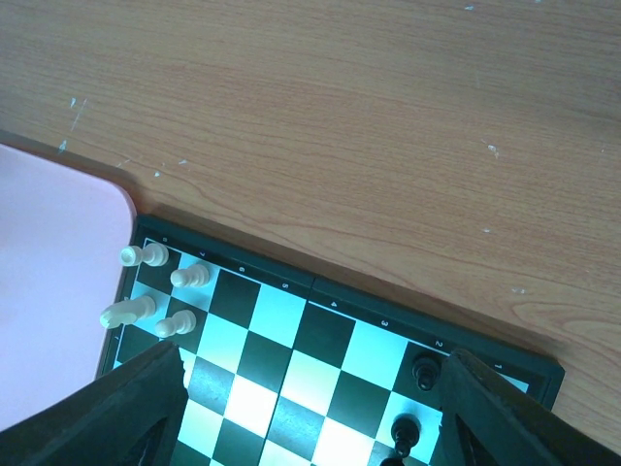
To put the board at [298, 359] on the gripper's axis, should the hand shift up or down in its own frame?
Down
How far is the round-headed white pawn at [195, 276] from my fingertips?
Approx. 16.9 centimeters
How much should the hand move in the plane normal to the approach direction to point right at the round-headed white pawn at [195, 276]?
Left by 7.8 centimeters and down by 6.0 centimeters
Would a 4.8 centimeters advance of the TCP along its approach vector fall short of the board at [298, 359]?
Yes
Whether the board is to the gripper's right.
No
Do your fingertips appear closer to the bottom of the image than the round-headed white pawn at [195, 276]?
Yes
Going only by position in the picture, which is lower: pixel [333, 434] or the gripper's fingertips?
Pixel [333, 434]
